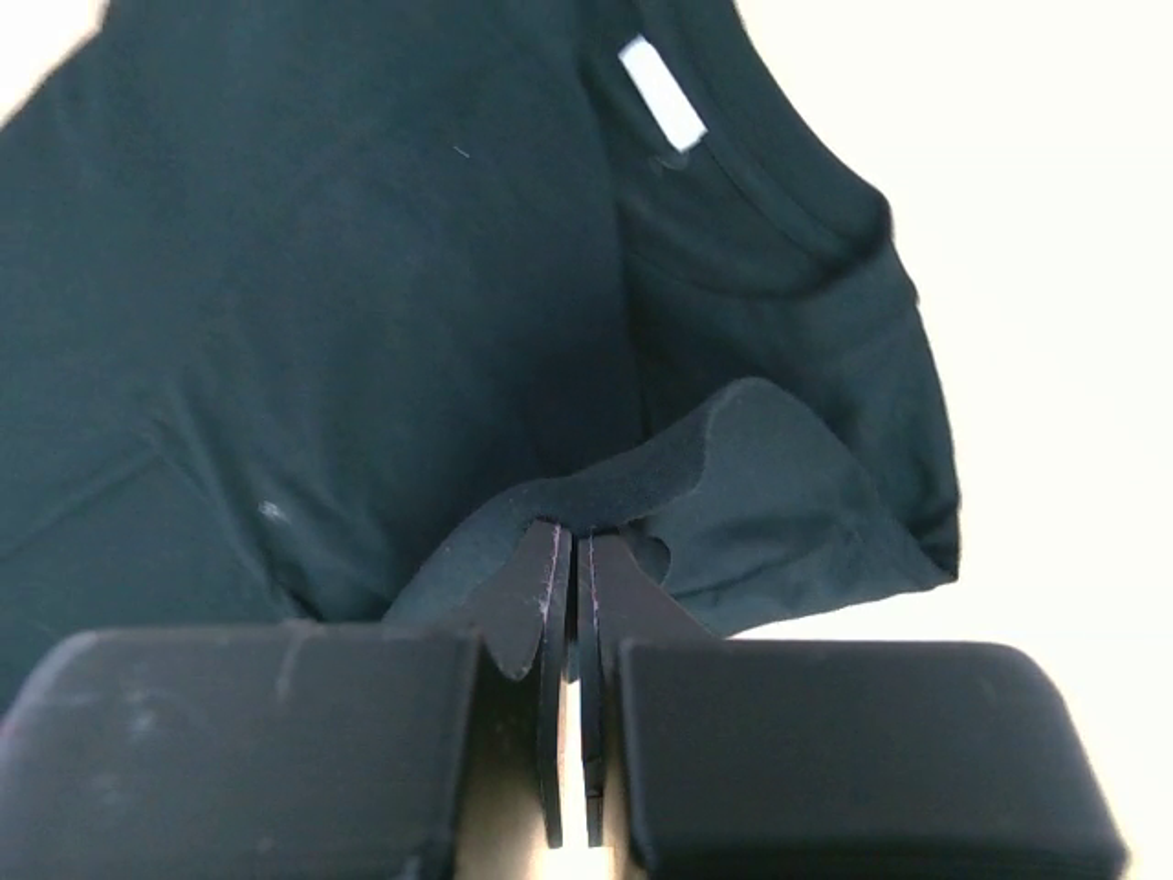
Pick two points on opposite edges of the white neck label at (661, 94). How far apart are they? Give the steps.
Physical size ≈ 3.6 cm
Edges: (630, 44), (692, 143)
Apparent size = √((692 − 630)² + (143 − 44)²) = 117 px
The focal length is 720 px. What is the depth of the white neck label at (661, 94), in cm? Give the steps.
Distance = focal length × physical size / apparent size = 720 × 3.6 / 117 = 22.2 cm
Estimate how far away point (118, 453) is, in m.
0.327
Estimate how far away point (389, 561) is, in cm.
31.8
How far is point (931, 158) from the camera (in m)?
0.223
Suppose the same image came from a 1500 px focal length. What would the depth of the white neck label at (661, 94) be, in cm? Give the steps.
Distance = focal length × physical size / apparent size = 1500 × 3.6 / 117 = 46.2 cm
